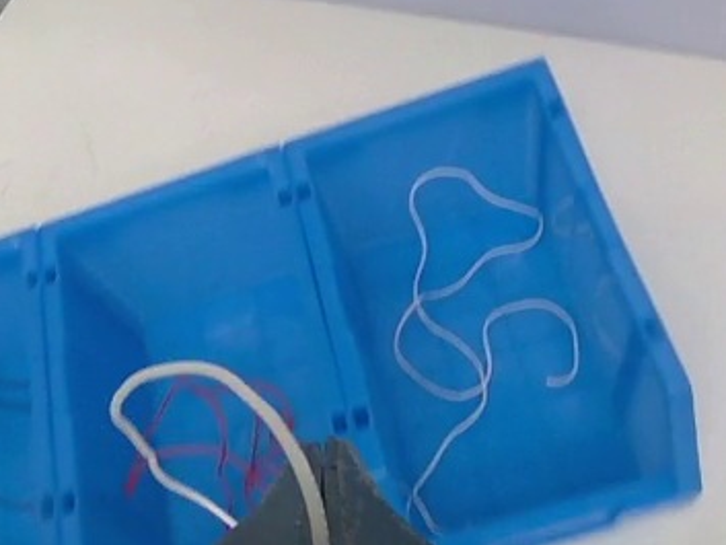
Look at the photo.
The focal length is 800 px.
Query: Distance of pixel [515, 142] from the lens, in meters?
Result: Maybe 0.487m.
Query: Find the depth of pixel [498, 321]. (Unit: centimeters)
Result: Around 50.0cm.
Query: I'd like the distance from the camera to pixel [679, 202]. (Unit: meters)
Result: Its depth is about 0.525m.
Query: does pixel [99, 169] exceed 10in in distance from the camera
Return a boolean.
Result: True
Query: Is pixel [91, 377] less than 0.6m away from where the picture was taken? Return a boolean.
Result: True
